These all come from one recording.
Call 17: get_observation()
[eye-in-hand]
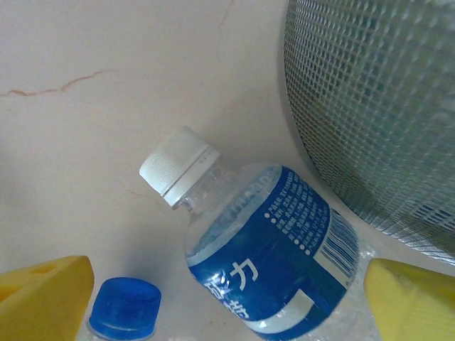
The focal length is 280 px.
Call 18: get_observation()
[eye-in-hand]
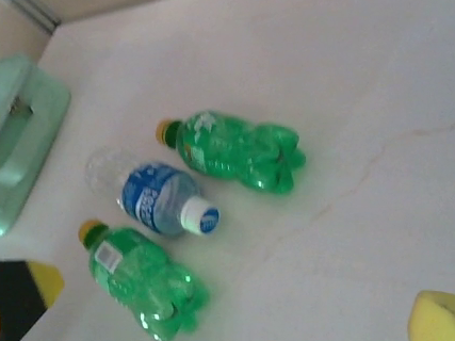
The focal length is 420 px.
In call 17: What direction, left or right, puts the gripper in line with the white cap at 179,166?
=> For the white cap at 179,166, it's left.
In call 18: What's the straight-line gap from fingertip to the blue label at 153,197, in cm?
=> Estimated at 28.6 centimetres.
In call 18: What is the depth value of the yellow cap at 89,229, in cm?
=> 43.4 centimetres or so.
